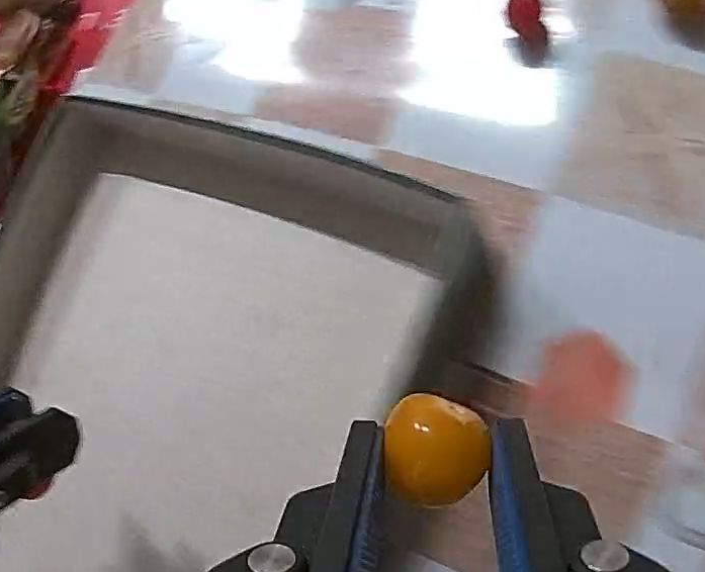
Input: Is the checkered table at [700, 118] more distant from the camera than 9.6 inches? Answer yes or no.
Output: No
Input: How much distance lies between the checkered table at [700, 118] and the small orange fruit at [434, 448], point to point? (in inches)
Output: 6.1
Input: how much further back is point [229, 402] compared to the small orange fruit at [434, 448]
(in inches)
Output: 4.5
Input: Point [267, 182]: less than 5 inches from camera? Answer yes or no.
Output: No
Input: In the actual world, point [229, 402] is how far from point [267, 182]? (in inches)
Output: 3.4
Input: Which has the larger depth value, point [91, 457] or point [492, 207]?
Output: point [91, 457]
